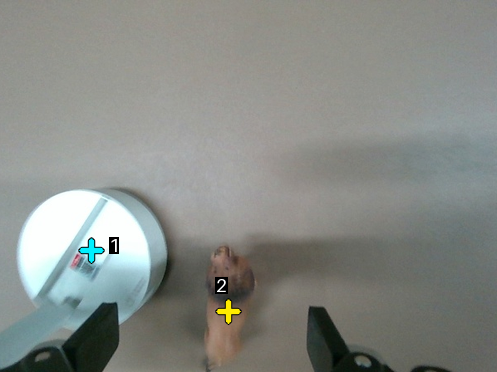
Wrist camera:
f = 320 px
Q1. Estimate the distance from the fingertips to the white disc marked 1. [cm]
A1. 15.3

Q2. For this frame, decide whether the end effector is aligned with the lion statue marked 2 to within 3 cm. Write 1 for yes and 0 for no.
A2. 1

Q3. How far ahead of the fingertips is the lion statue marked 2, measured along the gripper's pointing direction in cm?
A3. 4.9

